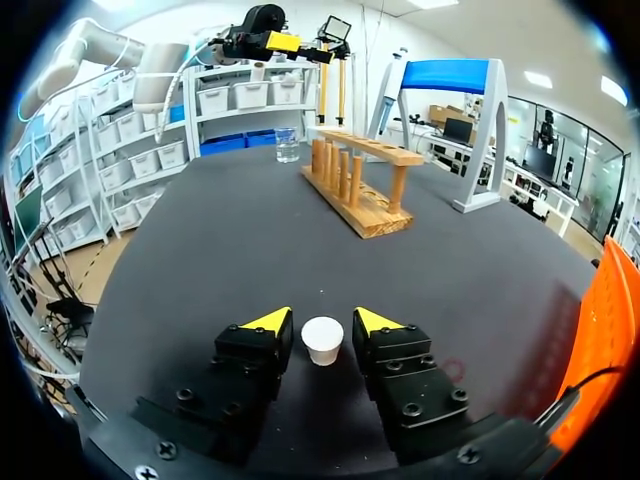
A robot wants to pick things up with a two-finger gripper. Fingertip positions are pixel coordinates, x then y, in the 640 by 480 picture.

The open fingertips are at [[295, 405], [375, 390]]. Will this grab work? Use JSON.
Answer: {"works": false, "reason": "misses"}

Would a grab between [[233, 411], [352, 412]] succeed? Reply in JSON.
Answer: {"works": false, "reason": "misses"}

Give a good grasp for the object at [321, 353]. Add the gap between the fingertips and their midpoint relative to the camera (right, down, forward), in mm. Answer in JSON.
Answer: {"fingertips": [[286, 347], [360, 347]], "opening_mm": 43, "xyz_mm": [-1, 66, 110]}

